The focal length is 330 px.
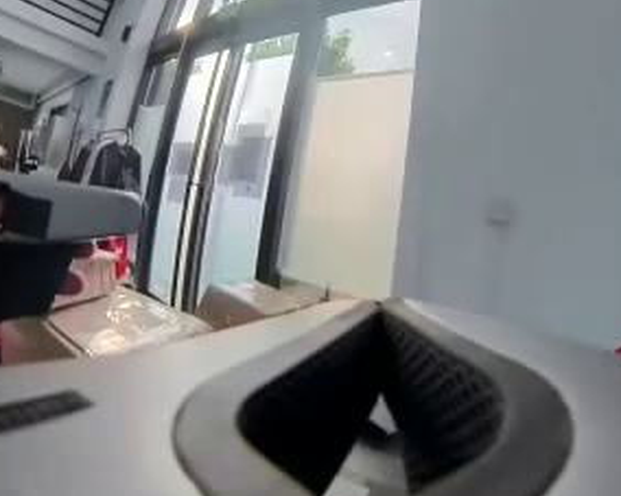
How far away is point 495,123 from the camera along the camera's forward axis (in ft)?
3.258

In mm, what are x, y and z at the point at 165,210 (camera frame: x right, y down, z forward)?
(-1277, -273, 2900)

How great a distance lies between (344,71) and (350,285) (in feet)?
4.177

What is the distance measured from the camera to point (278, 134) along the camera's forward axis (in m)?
2.061

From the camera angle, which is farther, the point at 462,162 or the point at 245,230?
the point at 245,230

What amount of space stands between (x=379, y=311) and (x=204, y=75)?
10.429 feet

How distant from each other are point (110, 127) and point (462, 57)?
3814 millimetres

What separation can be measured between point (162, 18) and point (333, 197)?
3.558m

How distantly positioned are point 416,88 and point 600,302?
1045mm

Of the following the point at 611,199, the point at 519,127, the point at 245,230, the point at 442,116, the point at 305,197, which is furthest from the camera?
the point at 245,230

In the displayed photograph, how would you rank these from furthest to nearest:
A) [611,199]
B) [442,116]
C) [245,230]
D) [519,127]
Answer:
[245,230] > [442,116] > [519,127] > [611,199]

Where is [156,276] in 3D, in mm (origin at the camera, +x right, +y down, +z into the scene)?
(-1348, 292, 2977)

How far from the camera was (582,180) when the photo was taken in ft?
2.733

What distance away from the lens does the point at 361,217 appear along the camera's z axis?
5.674 ft

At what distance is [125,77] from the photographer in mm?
3388

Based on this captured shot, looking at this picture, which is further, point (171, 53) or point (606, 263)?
point (171, 53)

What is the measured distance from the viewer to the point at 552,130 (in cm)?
87.4

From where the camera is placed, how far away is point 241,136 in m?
2.331

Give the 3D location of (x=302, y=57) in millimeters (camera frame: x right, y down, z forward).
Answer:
(-96, -1258, 1982)

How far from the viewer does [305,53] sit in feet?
6.481

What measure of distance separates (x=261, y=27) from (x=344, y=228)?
1.804 meters

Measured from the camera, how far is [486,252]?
105.2 cm

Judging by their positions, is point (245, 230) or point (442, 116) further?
point (245, 230)
